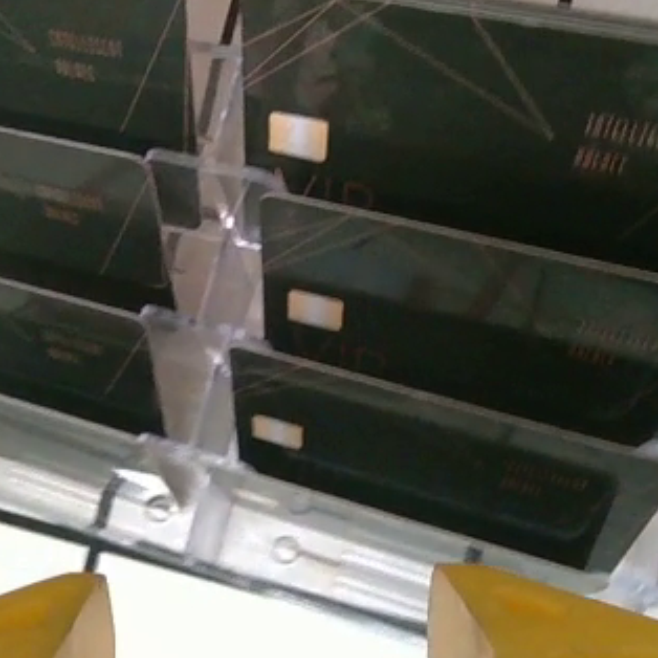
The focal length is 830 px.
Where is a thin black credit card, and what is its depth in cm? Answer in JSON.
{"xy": [564, 497], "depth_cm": 16.1}
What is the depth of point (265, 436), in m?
0.18
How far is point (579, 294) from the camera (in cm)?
13.8
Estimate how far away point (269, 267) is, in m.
0.16
